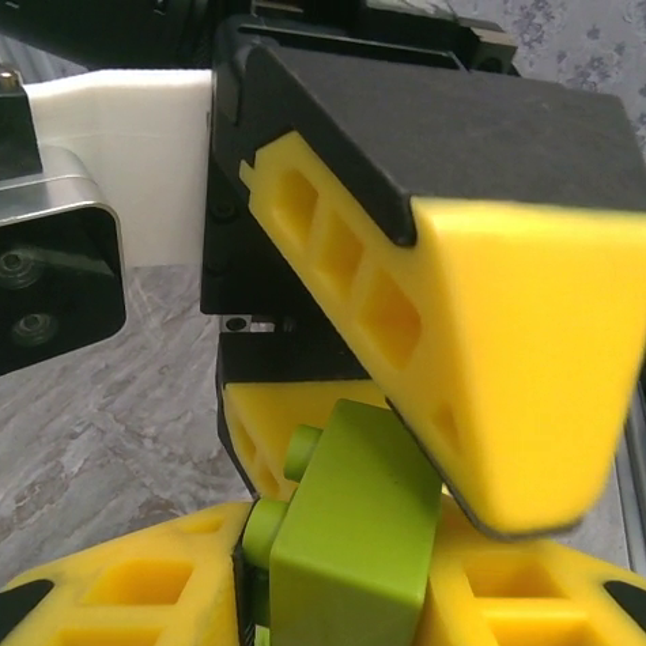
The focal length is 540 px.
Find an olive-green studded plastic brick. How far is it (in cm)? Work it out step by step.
Position in the image: (352, 537)
Edge pixels: (250, 516), (431, 547)
Size in the image = sqrt((431 - 250)**2 + (547 - 516)**2) = 184 px
Physical size ~ 2.4 cm
Distance = focal length * physical size / size in the image = 540 * 2.4 / 184 = 7.0 cm
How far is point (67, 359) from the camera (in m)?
0.637
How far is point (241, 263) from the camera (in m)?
0.123
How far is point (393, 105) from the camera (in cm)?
6.8
